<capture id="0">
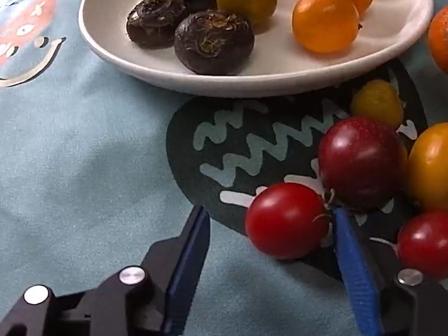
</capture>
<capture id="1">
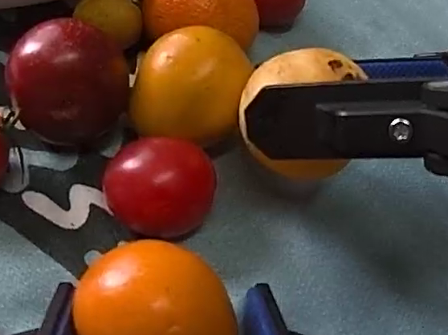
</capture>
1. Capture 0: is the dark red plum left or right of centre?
Right
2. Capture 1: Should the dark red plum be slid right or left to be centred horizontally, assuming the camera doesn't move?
Right
